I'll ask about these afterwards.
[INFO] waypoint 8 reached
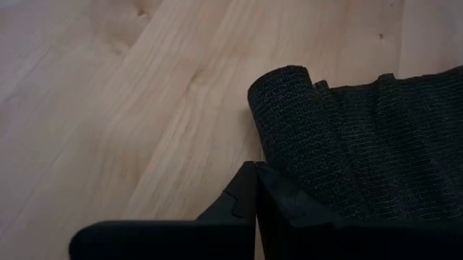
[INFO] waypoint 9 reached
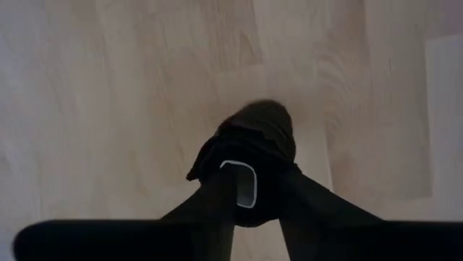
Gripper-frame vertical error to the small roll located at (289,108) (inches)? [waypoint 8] up 1.0 inches
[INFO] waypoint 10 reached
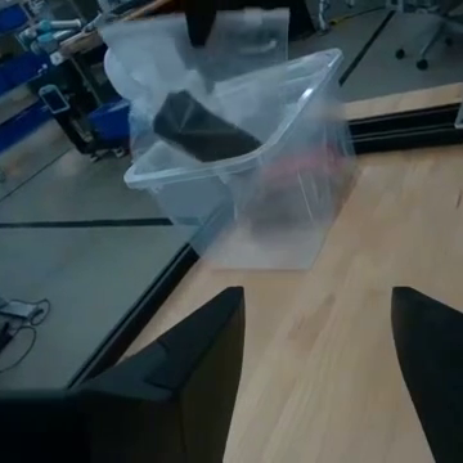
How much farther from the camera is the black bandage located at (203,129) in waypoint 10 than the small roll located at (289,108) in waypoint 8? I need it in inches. 10.4 inches
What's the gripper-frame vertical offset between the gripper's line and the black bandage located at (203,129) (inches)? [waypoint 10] up 0.6 inches
